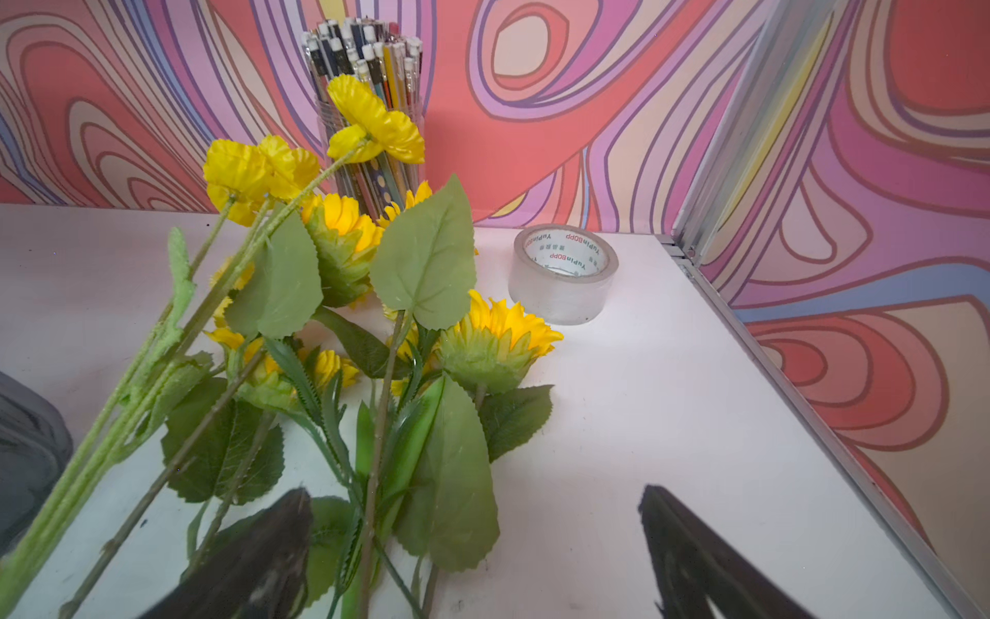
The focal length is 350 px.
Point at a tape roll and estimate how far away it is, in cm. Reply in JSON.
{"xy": [562, 279], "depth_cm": 29.7}
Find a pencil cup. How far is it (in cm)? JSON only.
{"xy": [410, 101], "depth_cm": 26.8}
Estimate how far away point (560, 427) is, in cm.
24.4
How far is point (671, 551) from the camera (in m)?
0.081
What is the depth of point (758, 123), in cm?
37.9
